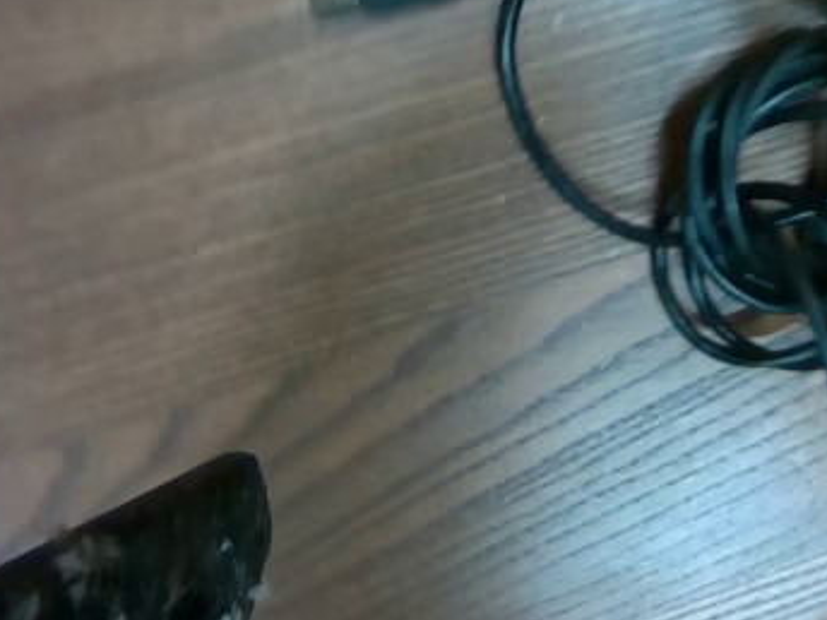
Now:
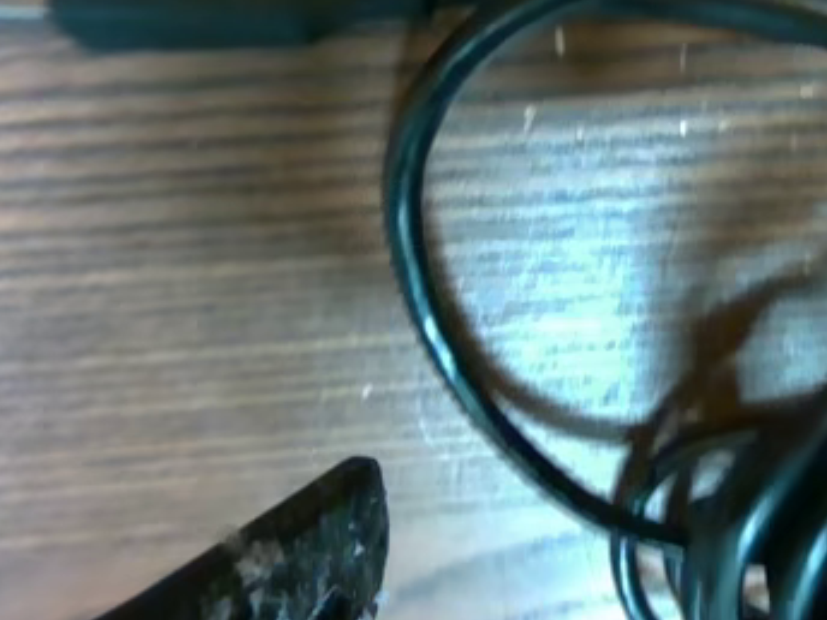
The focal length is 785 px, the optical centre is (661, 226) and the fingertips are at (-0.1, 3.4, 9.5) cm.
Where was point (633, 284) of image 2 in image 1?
[628, 102]
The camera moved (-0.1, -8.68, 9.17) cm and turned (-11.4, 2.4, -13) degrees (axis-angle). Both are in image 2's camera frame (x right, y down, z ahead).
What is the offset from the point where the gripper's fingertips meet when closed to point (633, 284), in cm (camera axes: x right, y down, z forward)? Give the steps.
Match in image 1: (628, 102)
Lens distortion: small
Without the rotation = (628, 102) rotated by (11.4, -2.4, 13) degrees = (641, -73)
Parallax in y = -73 - 284 = -357 px
Pixels from centre = -73 - 226 = -299 px
Depth = (focal length * move down - pixels from centre * move ahead) / parallax = (785 * (-8.68) - (-299) * 9.17) / (-357) = (-6813.8 - (-2741.83)) / (-357) = -4071.97 / (-357) = 11.4 cm
Right of the camera = (x - centre x) * depth / focal length = (633 - 661) * 11.4 / 785 = -0.4 cm
Down from the camera = (y - centre y) * depth / focal length = (284 - 226) * 11.4 / 785 = 0.8 cm
From the fingertips = (right, down, depth) - fingertips = (-0.4, 0.8, 11.4) - (-0.1, 3.4, 9.5) = (-0.3, -2.6, 1.9) cm
Between the fingers? no
